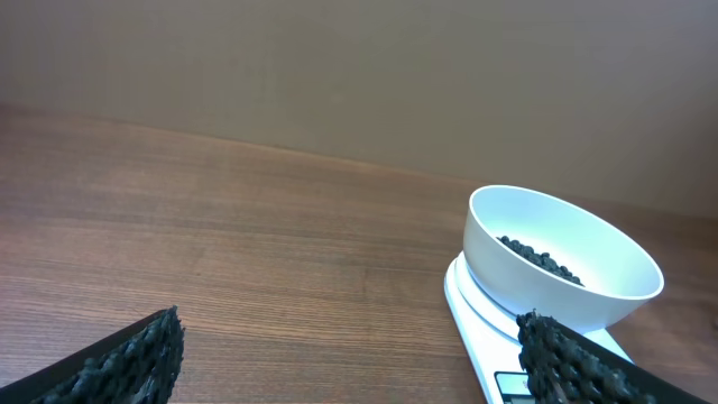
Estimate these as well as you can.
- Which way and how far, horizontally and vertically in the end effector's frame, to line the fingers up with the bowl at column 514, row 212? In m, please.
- 0.171 meters right and 0.114 meters down
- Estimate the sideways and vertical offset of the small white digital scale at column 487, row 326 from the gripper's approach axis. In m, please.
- 0.111 meters right and 0.163 meters down
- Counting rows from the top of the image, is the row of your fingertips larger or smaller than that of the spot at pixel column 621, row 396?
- Smaller
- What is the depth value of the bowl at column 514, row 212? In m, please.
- Approximately 0.402 meters
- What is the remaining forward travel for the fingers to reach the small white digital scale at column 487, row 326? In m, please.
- Approximately 0.166 meters
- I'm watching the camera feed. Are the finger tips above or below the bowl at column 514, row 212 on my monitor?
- Below
